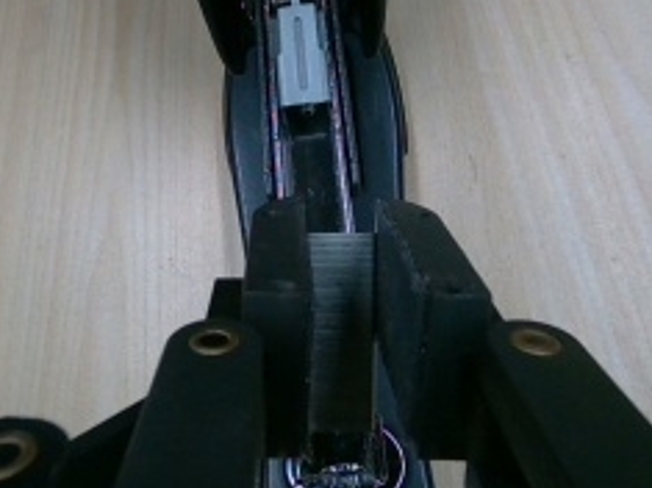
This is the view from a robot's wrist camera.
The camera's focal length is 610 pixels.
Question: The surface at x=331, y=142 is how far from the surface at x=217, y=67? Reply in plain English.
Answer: A straight line from the surface at x=217, y=67 to the surface at x=331, y=142 would be 74 millimeters long.

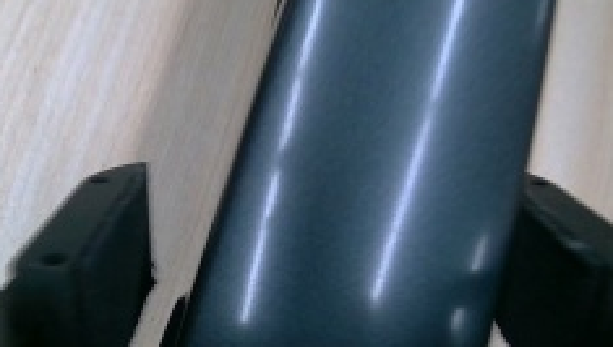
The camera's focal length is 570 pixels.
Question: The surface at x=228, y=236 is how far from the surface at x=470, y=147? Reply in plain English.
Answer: A straight line from the surface at x=470, y=147 to the surface at x=228, y=236 would be 35 millimeters long.

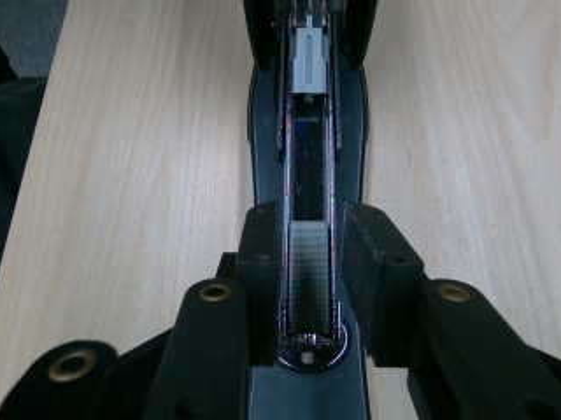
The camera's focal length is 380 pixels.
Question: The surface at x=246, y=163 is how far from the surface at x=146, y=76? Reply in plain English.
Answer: A straight line from the surface at x=146, y=76 to the surface at x=246, y=163 would be 73 millimeters long.

